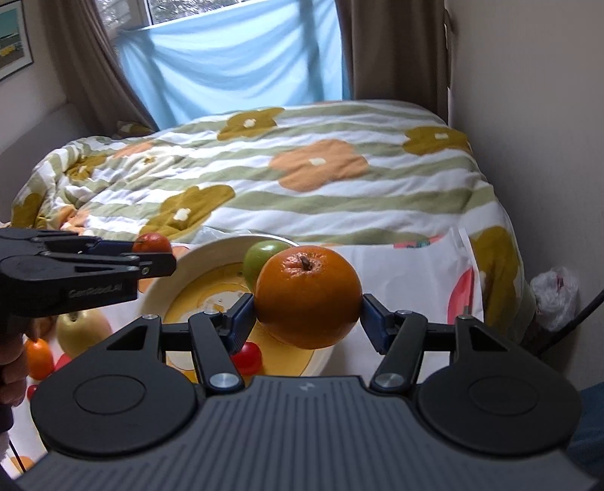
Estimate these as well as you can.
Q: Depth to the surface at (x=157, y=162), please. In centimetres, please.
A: 96.9
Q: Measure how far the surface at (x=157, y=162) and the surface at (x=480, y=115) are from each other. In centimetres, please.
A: 124.6
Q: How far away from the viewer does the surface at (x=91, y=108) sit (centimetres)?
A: 126.9
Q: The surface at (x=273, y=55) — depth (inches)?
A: 48.9
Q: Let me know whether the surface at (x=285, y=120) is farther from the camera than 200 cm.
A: Nope.
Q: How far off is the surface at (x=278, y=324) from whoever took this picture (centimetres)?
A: 11.8
